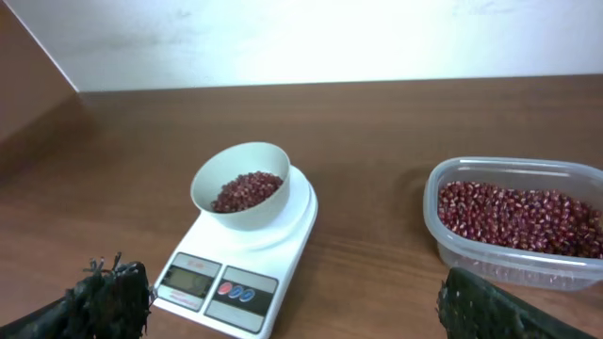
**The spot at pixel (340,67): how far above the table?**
3 cm

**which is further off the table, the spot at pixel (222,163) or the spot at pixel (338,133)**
The spot at pixel (222,163)

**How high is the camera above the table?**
32 cm

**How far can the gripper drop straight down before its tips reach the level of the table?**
23 cm

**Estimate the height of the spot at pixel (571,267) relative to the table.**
7 cm

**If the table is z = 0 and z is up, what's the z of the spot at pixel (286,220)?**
4 cm

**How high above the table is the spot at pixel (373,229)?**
0 cm

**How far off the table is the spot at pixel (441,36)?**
8 cm

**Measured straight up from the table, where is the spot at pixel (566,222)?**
4 cm

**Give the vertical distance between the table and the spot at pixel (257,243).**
3 cm

